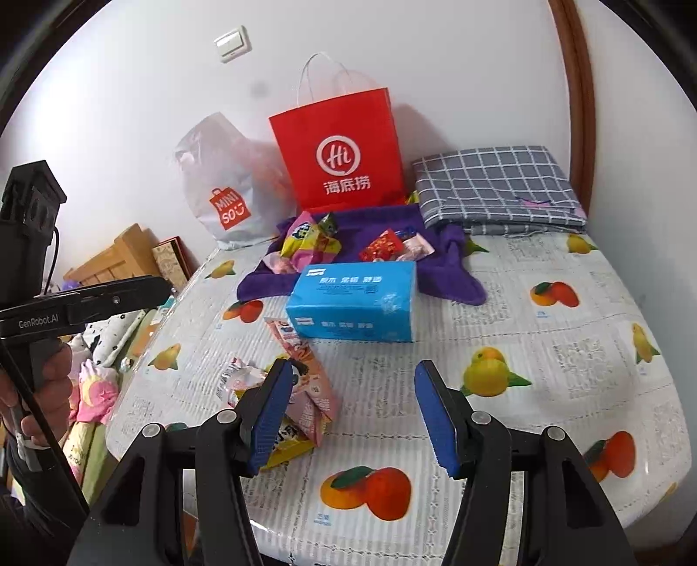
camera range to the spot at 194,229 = 79.0 centimetres
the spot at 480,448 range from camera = 6.0 centimetres
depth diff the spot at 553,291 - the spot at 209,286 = -20.8 centimetres
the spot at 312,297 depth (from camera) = 32.3 centimetres
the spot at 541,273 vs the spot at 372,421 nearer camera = the spot at 372,421
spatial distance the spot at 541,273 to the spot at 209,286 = 62.1 centimetres
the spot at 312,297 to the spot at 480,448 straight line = 27.9 centimetres
